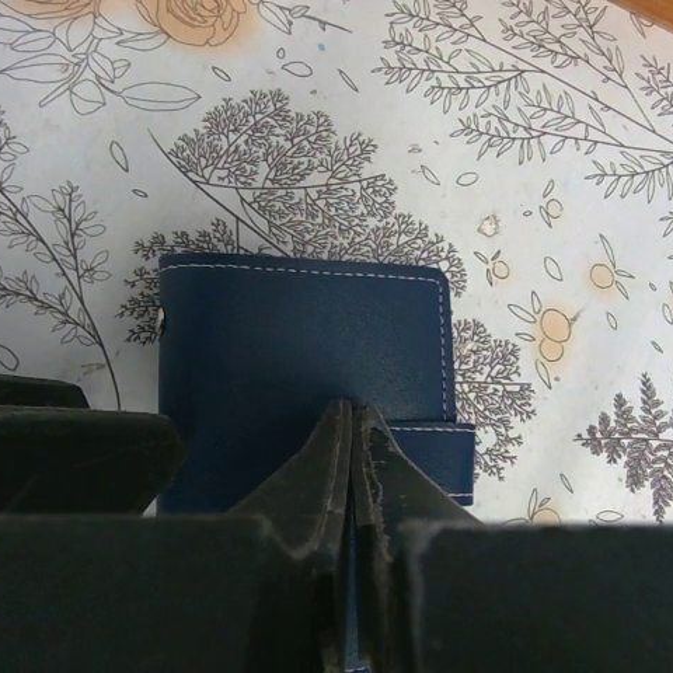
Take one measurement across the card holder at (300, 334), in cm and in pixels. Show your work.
True size ≈ 7.5 cm
Edges: (158, 383), (455, 375)
Size in the image = √((455 − 158)² + (383 − 375)²) = 297 px
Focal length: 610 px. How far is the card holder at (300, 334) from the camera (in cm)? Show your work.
Distance from the camera = focal length × true size / size in the image = 610 × 7.5 / 297 = 15.4 cm
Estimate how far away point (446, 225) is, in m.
0.182
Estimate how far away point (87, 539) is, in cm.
3.3
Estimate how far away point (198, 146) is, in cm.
16.6
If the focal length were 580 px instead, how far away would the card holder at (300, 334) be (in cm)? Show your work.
Distance from the camera = focal length × true size / size in the image = 580 × 7.5 / 297 = 14.6 cm
